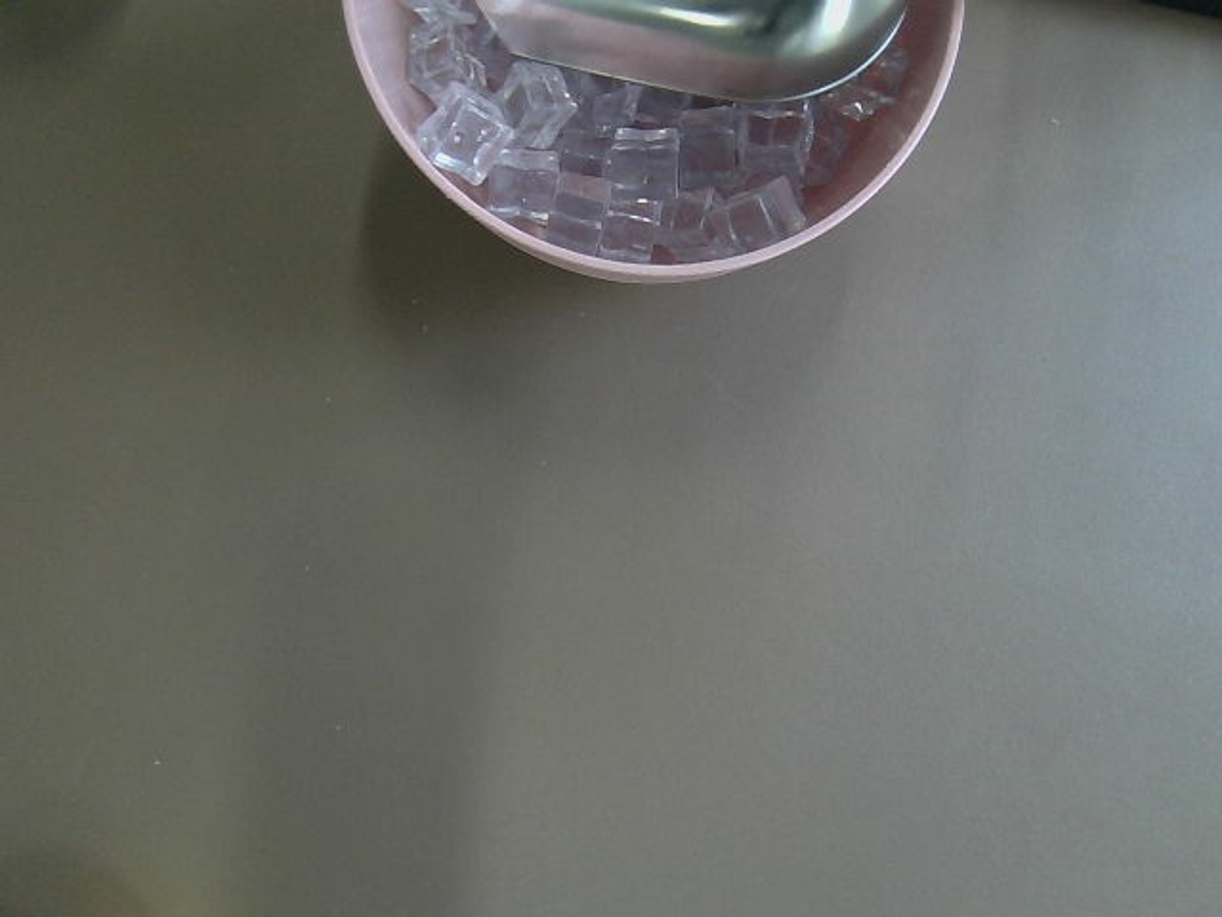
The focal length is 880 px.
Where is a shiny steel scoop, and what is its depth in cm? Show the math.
Position in the image: (686, 41)
Opposite edges: (510, 51), (881, 51)
Span in pixels = 881 - 510 = 371 px
Real span ≈ 12.7 cm
Distance from the camera = focal length × real span / span in pixels = 880 × 12.7 / 371 = 30.1 cm
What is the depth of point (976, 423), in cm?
37.4
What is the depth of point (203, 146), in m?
0.366
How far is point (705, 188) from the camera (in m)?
0.322
